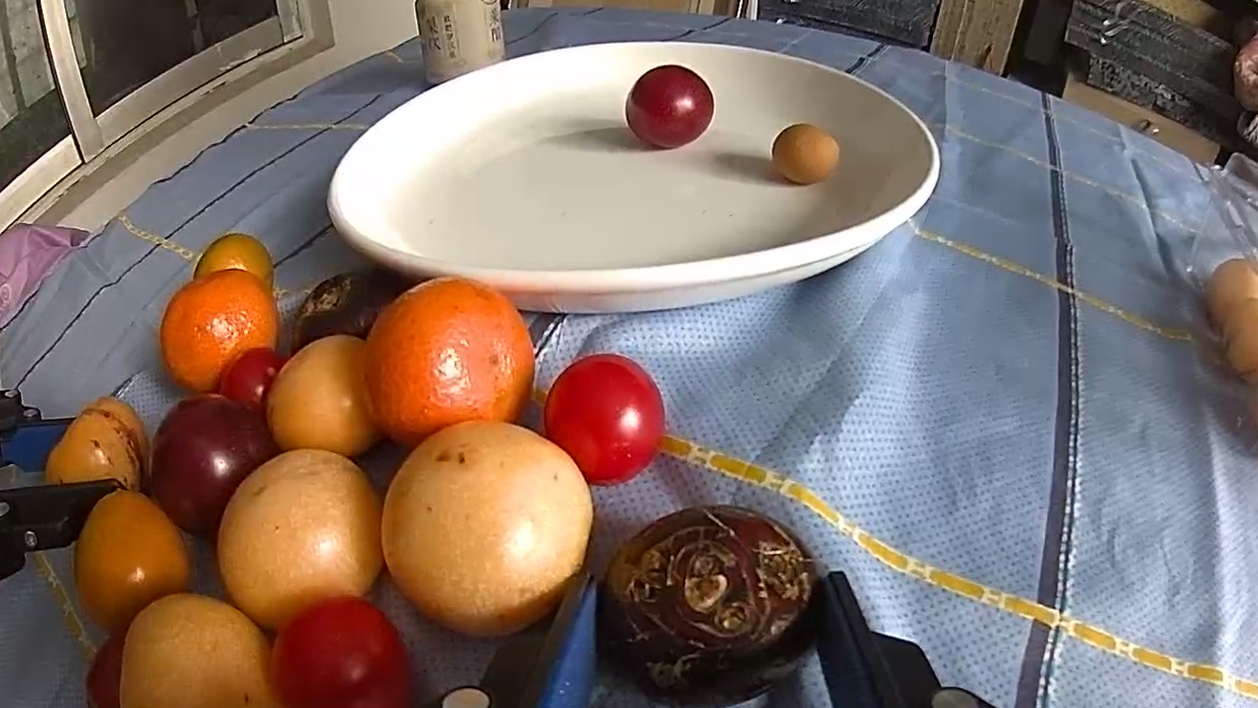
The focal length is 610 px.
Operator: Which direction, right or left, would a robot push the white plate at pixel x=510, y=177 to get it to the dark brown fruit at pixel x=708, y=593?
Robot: right
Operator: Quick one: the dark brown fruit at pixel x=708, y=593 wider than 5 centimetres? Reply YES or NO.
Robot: NO
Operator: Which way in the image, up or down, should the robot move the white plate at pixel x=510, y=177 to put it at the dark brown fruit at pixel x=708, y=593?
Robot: down
